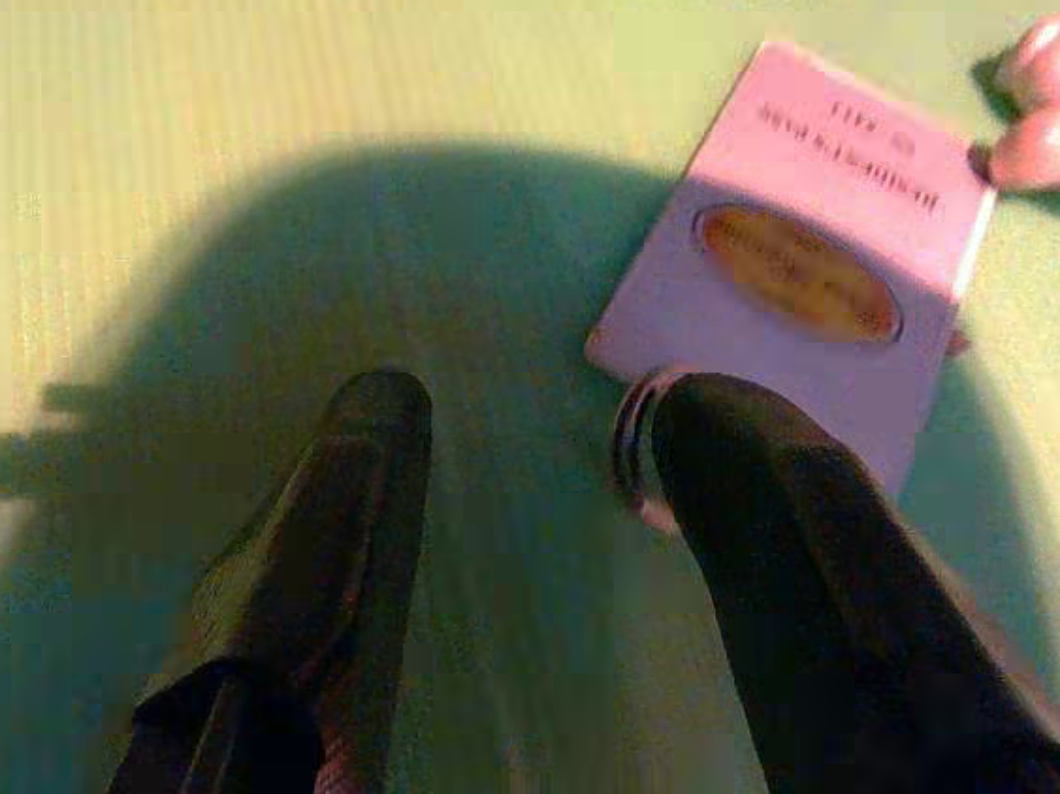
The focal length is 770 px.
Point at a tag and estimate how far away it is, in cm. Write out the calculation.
Location: (804, 266)
Edge pixels: (672, 197), (953, 319)
Apparent span = sqrt((953 - 672)^2 + (319 - 197)^2) = 306 px
True span ≈ 5.5 cm
Depth = focal length * true span / apparent span = 770 * 5.5 / 306 = 13.8 cm
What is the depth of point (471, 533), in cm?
11.1
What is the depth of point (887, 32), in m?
0.169
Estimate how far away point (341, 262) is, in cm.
12.9
